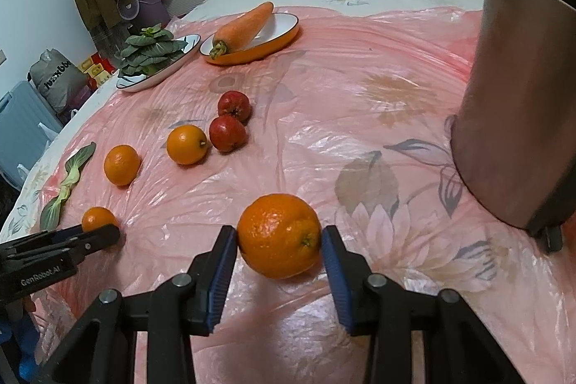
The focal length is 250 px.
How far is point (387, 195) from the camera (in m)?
0.16
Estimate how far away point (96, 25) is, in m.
1.20
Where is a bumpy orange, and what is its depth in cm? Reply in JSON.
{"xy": [278, 234], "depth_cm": 11.1}
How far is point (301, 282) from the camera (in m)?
0.14
